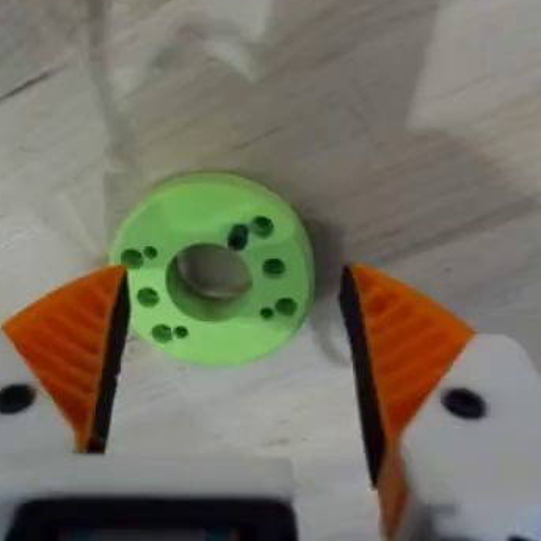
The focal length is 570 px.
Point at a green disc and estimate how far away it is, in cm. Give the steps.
Position in the image: (212, 251)
Endpoints: (185, 176), (245, 361)
Apparent size = sqrt((245 - 185)**2 + (361 - 176)**2) = 194 px
Actual size ~ 8.8 cm
Depth = focal length * actual size / apparent size = 570 * 8.8 / 194 = 25.9 cm
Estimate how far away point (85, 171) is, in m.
0.252
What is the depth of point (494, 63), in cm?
21.5
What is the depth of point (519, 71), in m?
0.215
